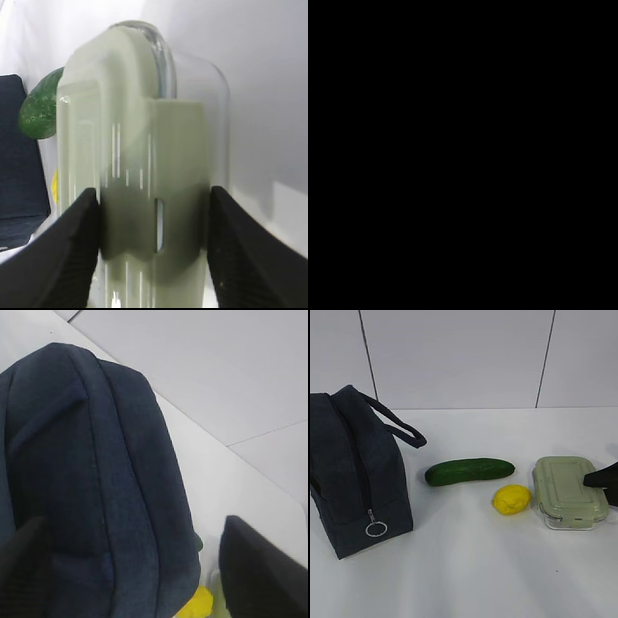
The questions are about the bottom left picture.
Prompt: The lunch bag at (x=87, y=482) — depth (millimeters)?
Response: 215

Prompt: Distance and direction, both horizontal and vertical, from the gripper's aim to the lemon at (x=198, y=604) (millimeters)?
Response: right 88, down 296

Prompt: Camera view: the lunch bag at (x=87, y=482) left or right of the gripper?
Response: left

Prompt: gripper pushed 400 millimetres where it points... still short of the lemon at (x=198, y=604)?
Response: no

